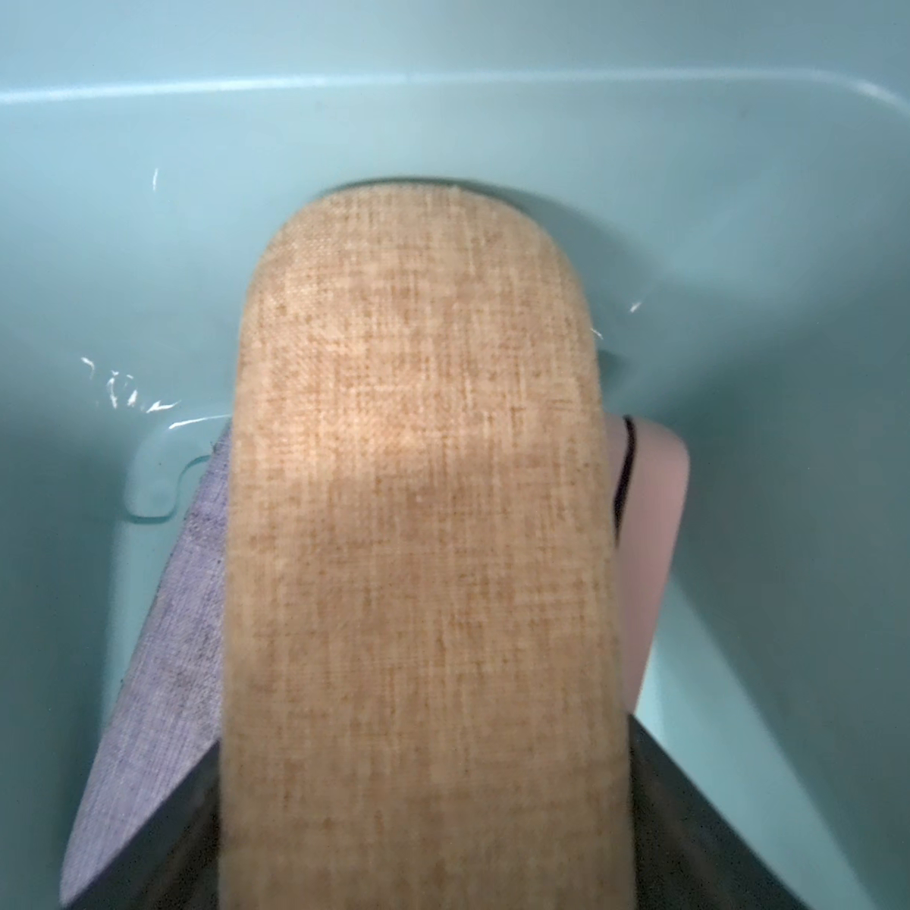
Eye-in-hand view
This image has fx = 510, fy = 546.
When the lilac case at 184,598 is moved to the tan case at 419,487, does it go right or left in the photo? Answer: Right
Taking the lilac case at 184,598 as the reference, is the tan case at 419,487 farther or closer from the camera's point of view? Answer: Closer
